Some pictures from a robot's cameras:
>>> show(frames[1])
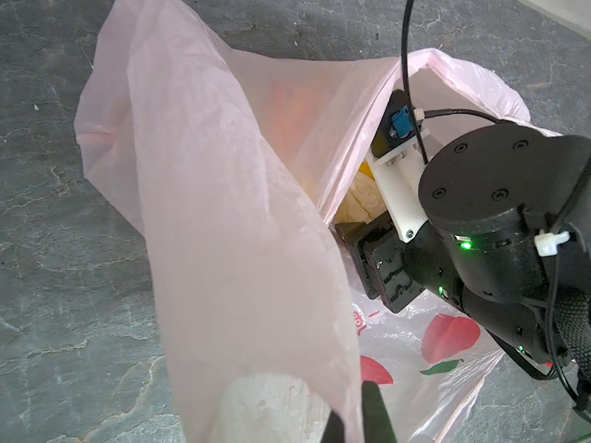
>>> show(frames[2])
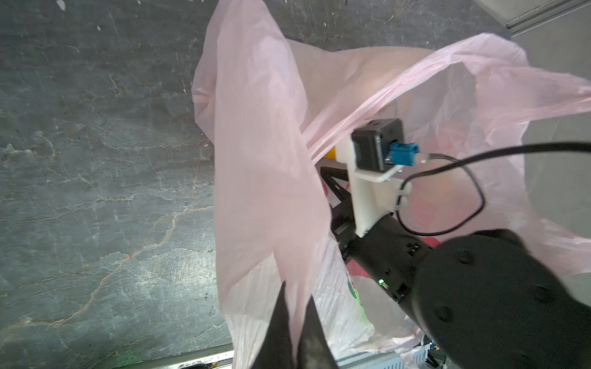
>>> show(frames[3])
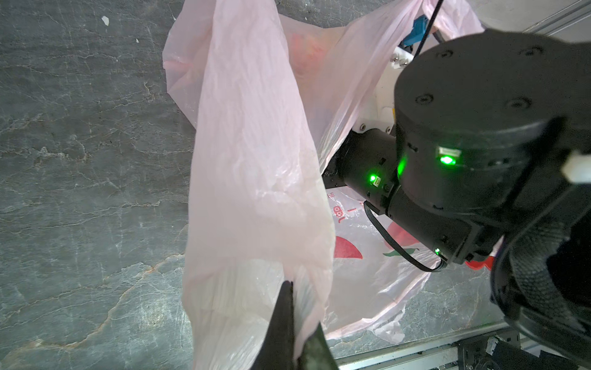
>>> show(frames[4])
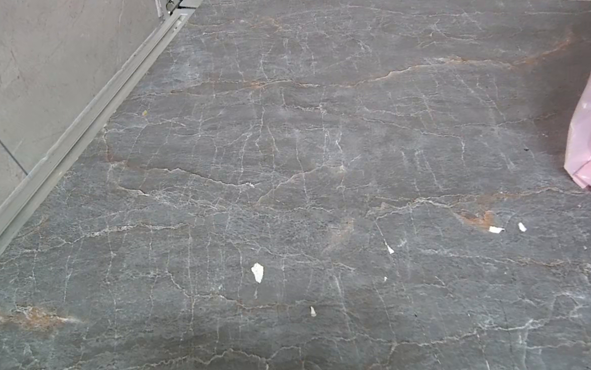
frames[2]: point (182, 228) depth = 0.269 m
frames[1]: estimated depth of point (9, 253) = 0.285 m
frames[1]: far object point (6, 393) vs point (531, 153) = point (6, 393)
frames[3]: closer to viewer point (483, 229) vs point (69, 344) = point (483, 229)
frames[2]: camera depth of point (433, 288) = 0.099 m
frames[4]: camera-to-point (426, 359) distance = 0.151 m
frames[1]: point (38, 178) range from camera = 0.298 m
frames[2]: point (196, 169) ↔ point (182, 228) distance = 0.073 m
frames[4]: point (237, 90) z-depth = 0.277 m
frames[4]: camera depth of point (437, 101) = 0.266 m
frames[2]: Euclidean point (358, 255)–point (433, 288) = 0.100 m
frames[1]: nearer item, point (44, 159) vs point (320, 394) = point (320, 394)
